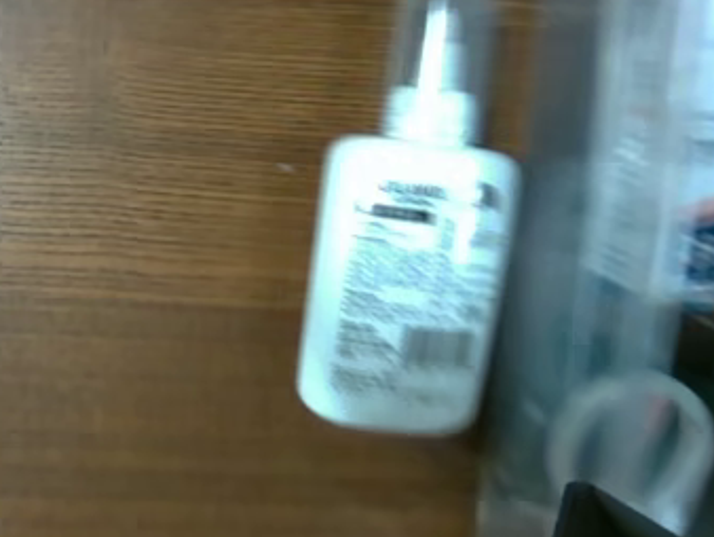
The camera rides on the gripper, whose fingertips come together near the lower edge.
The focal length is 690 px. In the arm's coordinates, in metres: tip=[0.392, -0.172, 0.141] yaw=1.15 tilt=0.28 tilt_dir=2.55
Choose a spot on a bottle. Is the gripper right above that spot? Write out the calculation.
Bottle: at (421, 189)
Where the gripper would land: (250, 286)
Offset right in the image: about 0.052 m
Offset up in the image: about 0.038 m
Image right, in the arm's axes = (cos(yaw), sin(yaw)) = (cos(1.15), sin(1.15)) = (0.408, 0.913)
Image up, in the arm's axes = (-sin(yaw), cos(yaw)) = (-0.913, 0.408)
Move = offset right * image right + offset up * image up = 0.052 * (0.408, 0.913) + 0.038 * (-0.913, 0.408) = (-0.013, 0.063) m
Target = tip + move = (0.392, -0.172) + (-0.013, 0.063) = (0.379, -0.109) m
Distance to move = sqrt((-0.013)^2 + 0.063^2) = 0.064 m
Lined up (within 0.02 m)? 0.064 >= 0.02, so no
